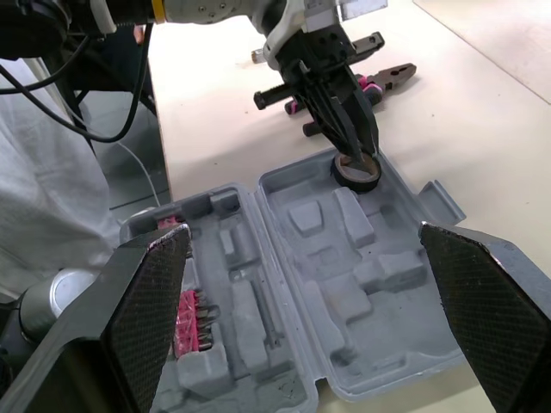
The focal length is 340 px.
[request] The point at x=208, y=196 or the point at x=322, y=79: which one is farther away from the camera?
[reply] The point at x=208, y=196
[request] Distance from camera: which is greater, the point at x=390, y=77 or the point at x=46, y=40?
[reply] The point at x=390, y=77
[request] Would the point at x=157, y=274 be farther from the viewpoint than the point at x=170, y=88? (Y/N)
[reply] N
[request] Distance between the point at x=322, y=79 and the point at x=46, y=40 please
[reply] 199 millimetres
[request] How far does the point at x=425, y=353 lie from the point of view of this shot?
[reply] 217 millimetres
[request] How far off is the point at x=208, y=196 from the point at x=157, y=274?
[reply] 237 millimetres
